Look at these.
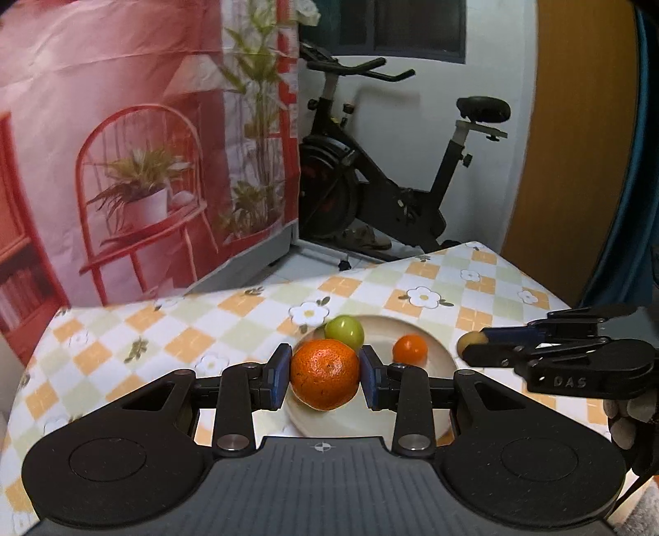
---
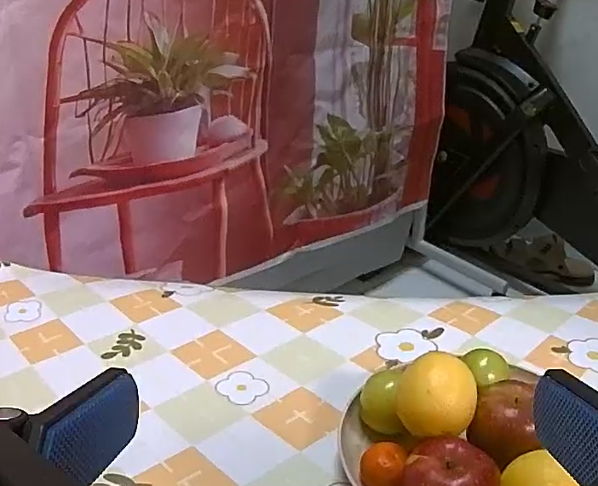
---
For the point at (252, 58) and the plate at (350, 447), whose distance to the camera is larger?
the point at (252, 58)

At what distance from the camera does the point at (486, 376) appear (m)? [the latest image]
0.468m

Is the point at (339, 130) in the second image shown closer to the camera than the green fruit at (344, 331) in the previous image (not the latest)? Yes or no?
no

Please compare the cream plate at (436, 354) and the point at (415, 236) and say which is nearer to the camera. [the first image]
the cream plate at (436, 354)

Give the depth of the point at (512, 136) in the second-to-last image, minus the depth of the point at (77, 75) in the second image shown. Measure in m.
0.213m

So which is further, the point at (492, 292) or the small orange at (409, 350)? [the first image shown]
the point at (492, 292)

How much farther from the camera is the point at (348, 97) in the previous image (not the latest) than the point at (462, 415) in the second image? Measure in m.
0.960m

